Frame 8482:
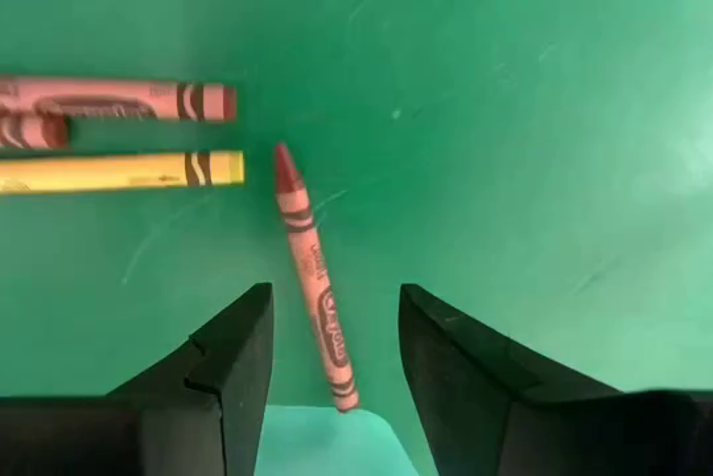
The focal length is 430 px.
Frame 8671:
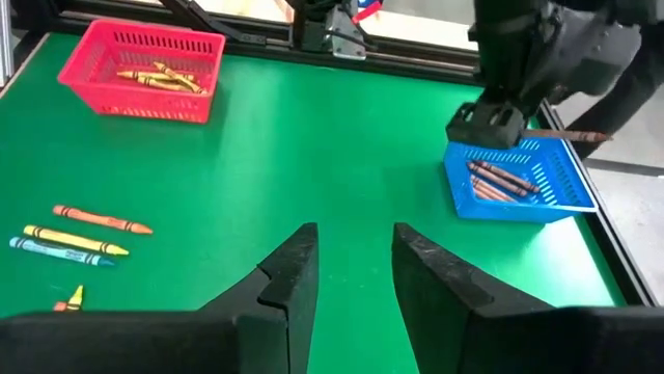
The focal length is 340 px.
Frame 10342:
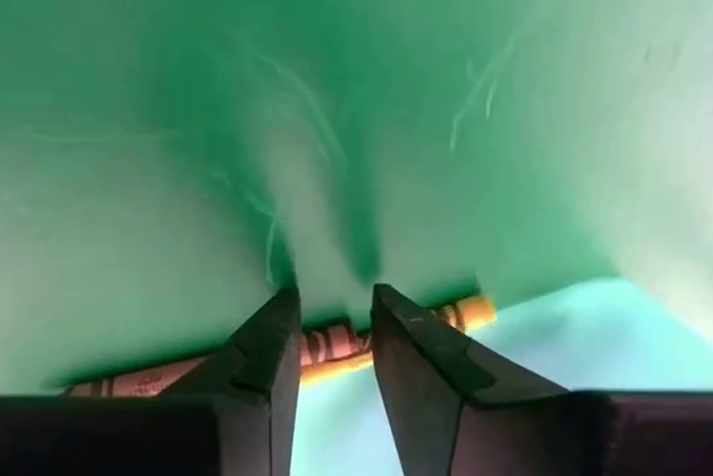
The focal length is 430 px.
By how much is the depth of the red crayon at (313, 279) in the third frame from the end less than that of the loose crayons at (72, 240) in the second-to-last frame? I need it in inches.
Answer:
7.0 inches
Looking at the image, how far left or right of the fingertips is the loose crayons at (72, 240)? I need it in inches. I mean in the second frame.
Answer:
left 9.7 inches
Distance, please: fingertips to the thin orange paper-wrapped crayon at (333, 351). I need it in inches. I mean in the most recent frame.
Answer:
0.6 inches
